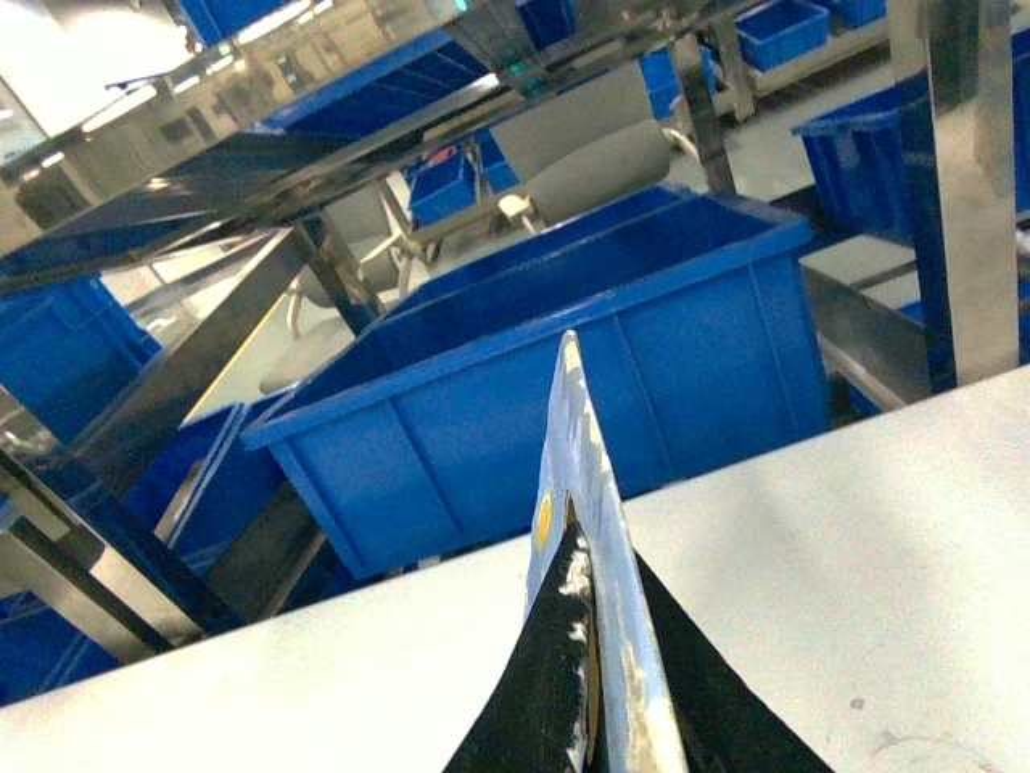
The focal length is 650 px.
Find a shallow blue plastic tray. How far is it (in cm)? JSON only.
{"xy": [409, 442], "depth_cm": 53.1}
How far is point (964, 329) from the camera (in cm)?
40.3
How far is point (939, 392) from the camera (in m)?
0.448
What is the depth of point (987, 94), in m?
0.330
